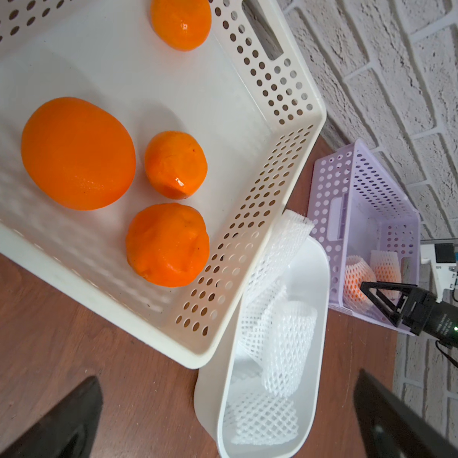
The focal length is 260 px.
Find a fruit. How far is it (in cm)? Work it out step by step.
Pixel: (175, 164)
Endpoints: (144, 165), (207, 165)
Span in pixels = 207 − 144 = 63 px
Real span ≈ 6.0 cm
Distance = focal length × real span / span in pixels = 260 × 6.0 / 63 = 24.8 cm
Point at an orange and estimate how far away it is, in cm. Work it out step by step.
Pixel: (79, 156)
Endpoints: (49, 196), (106, 112)
Span in pixels = √((106 − 49)² + (196 − 112)²) = 102 px
Real span ≈ 7.2 cm
Distance = focal length × real span / span in pixels = 260 × 7.2 / 102 = 18.4 cm
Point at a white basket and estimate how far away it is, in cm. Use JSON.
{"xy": [86, 50], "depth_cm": 23.6}
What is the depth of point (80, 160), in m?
0.180
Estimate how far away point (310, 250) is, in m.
0.355
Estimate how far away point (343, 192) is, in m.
0.394
